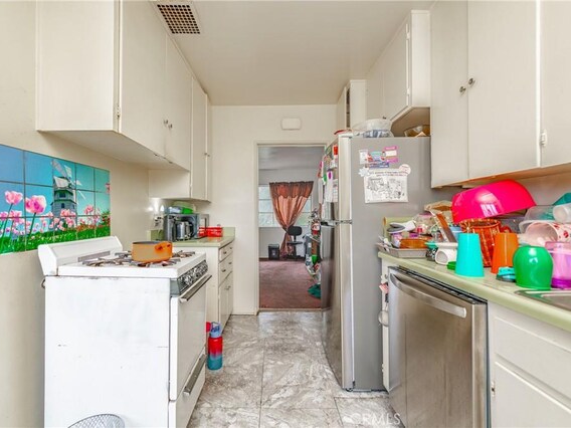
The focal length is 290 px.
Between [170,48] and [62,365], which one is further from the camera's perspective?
[170,48]

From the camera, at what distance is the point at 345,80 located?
2.82m

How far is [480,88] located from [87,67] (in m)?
1.80

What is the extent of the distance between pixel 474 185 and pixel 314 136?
2.02 metres

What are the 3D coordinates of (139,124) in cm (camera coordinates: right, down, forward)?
(-78, -48, 153)

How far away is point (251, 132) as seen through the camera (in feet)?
11.2

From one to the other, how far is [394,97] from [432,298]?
1.49 meters

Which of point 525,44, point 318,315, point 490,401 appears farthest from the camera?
point 318,315

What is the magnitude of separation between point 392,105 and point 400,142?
0.45 meters

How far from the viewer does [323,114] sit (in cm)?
342

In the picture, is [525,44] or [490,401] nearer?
[490,401]

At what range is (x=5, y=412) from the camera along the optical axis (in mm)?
1128

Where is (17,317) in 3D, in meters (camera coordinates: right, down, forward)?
(-1.14, 0.44, 1.20)

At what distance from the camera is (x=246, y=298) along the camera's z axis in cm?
337

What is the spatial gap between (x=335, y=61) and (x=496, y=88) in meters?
1.45

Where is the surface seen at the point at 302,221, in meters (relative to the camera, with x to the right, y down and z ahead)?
(0.41, 0.19, 7.56)

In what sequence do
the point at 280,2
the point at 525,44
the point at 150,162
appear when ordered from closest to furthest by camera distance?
1. the point at 525,44
2. the point at 280,2
3. the point at 150,162

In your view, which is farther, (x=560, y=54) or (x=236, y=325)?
(x=236, y=325)

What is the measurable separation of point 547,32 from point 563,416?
1.20 m

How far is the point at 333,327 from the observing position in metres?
2.06

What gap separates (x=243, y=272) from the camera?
340cm

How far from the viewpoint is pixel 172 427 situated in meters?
1.20

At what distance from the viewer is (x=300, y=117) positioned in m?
3.42
